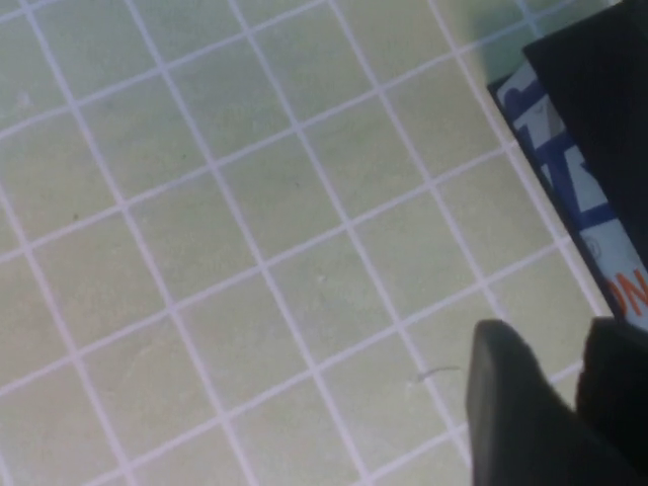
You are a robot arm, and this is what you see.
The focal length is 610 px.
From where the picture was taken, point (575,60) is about 23.6 centimeters away.
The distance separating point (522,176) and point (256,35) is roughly 13.2 centimeters.
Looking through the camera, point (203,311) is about 24.6 centimeters away.
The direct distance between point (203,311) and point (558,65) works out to 16.8 centimeters.
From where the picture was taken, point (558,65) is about 23.8 centimeters away.
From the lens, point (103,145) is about 25.4 centimeters away.
